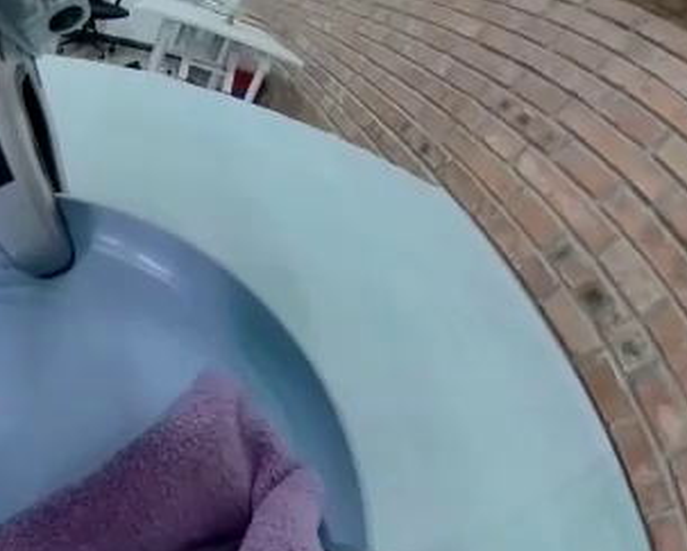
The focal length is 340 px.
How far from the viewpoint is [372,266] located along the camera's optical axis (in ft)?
1.01

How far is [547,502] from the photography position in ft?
0.72

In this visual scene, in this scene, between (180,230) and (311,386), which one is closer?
(311,386)

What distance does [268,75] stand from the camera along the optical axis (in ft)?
5.97

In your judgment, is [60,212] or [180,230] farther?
[180,230]

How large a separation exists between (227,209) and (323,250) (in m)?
0.08

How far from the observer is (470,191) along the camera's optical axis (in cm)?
70.7

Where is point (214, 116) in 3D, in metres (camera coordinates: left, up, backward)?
(0.142, 0.191, -0.385)

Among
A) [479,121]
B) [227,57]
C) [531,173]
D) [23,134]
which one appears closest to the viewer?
[23,134]

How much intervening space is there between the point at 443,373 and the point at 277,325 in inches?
6.40

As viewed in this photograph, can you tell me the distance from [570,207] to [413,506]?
56.6 centimetres

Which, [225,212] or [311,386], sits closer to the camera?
[311,386]

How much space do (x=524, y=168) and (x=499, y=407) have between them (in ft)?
1.66

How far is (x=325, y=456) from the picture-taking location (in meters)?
0.12

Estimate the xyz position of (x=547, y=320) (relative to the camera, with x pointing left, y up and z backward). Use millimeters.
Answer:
(-331, -58, -528)

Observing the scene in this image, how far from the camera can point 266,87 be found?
1.80 meters

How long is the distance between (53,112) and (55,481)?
32.0 cm

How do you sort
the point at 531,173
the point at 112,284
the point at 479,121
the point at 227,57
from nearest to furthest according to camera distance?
1. the point at 112,284
2. the point at 531,173
3. the point at 479,121
4. the point at 227,57

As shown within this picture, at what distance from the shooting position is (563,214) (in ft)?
1.81

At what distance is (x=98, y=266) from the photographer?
13.3 cm

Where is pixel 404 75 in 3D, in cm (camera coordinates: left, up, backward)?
(-17.4, 54.9, -94.0)

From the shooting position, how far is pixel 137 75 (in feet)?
1.26

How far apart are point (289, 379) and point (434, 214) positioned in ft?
1.52
